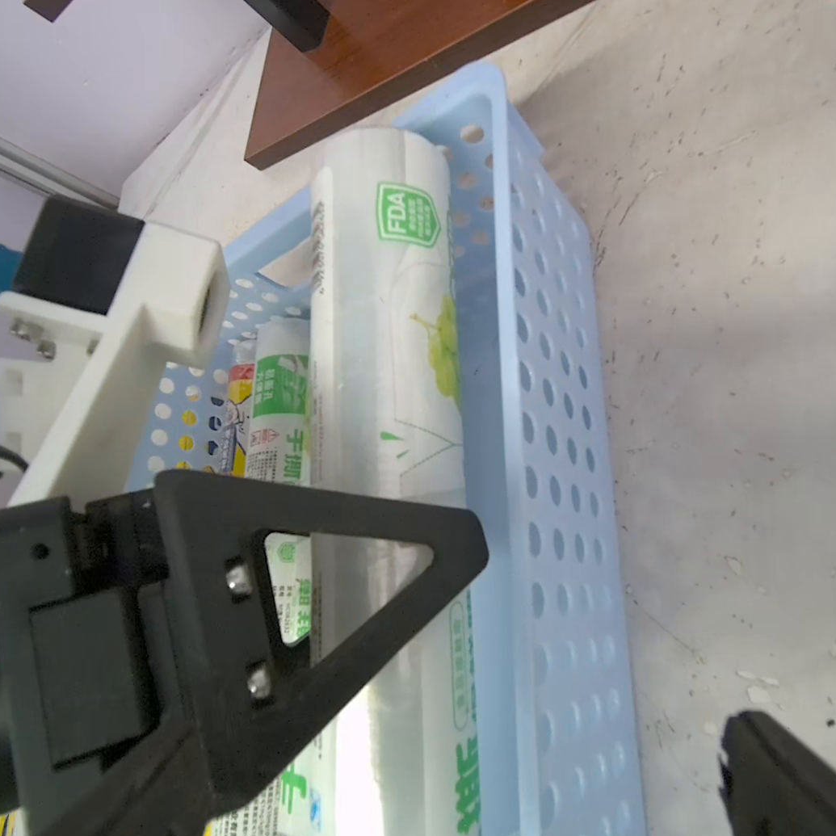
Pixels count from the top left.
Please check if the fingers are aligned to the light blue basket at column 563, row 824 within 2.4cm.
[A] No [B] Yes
A
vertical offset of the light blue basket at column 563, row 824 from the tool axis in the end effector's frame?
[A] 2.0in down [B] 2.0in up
A
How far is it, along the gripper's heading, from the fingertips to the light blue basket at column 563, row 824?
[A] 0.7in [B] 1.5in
A
